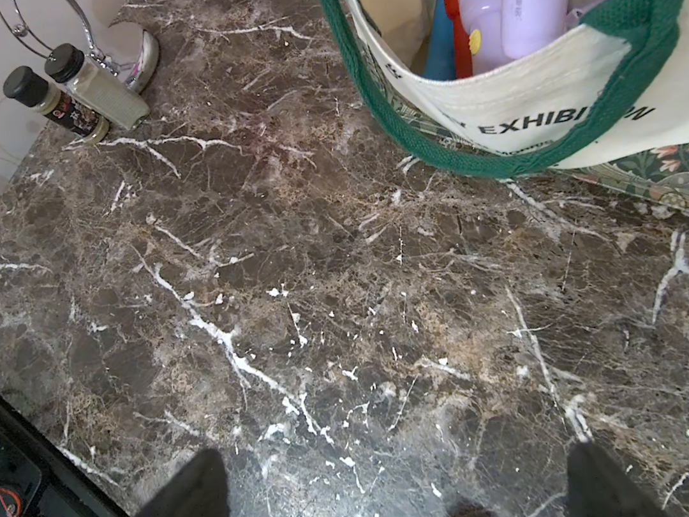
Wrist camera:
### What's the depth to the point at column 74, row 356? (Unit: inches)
Somewhere near 20.3 inches.

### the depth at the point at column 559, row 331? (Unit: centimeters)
The point at column 559, row 331 sits about 31.5 centimeters away.

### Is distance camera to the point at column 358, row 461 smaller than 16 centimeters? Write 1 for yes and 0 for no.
0

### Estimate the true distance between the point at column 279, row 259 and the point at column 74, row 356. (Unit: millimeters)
Straight line: 259 millimeters.

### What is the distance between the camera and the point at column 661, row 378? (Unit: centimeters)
The point at column 661, row 378 sits about 28.0 centimeters away.

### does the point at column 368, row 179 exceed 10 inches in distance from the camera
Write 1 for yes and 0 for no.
1

